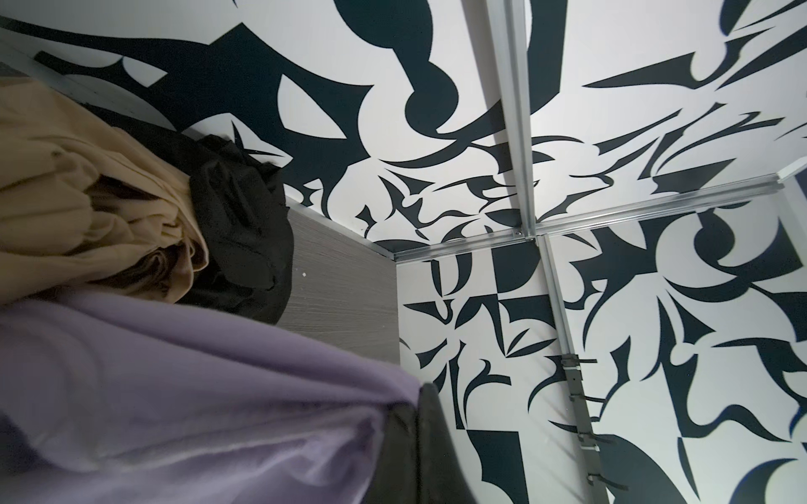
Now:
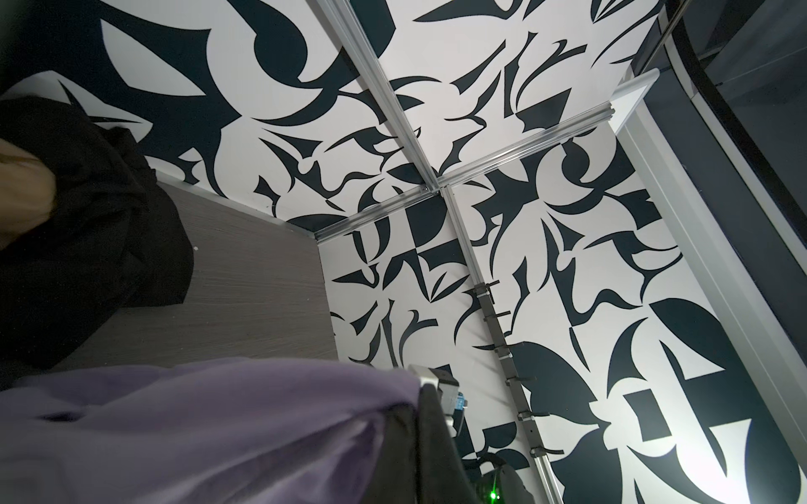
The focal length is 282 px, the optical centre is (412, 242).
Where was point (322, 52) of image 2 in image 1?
[471, 109]
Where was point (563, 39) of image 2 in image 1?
[756, 111]
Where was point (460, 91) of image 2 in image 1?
[601, 152]
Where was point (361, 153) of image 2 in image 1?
[467, 195]
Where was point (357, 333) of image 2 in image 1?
[422, 366]
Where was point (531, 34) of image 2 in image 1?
[717, 105]
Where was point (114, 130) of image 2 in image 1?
[266, 166]
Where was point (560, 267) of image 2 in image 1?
[675, 361]
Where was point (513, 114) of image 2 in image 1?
[650, 177]
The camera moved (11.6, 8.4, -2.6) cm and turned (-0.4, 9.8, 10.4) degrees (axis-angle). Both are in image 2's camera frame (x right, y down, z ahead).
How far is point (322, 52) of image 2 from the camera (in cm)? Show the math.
Same point in image 1: (471, 109)
Lens distortion: small, but non-square pixels can throw off triangulation
Depth by eye ≈ 42.1 cm
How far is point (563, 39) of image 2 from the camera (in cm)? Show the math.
Same point in image 1: (756, 111)
Lens distortion: small, but non-square pixels can throw off triangulation
Depth by eye ≈ 53.3 cm
